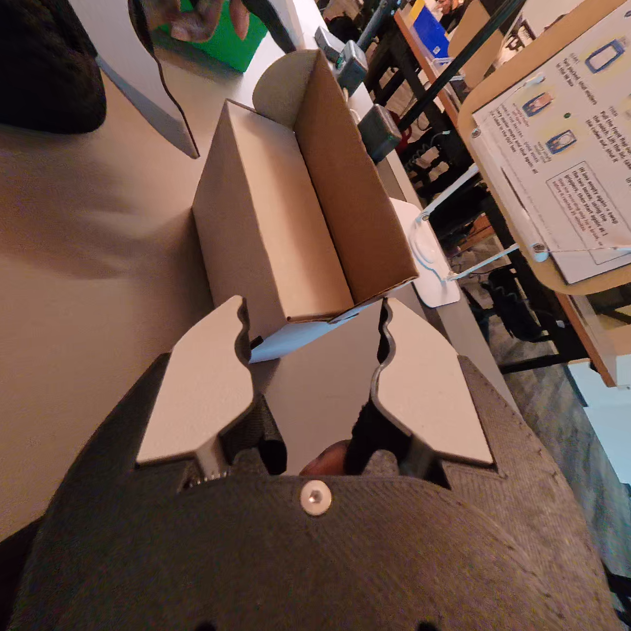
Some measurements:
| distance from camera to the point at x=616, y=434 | 328.2 centimetres |
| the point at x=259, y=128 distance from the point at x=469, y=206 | 204.1 centimetres |
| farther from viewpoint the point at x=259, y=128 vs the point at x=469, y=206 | the point at x=469, y=206 |
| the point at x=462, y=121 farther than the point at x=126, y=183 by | 19.1 centimetres |
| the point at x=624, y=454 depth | 324.7 centimetres |
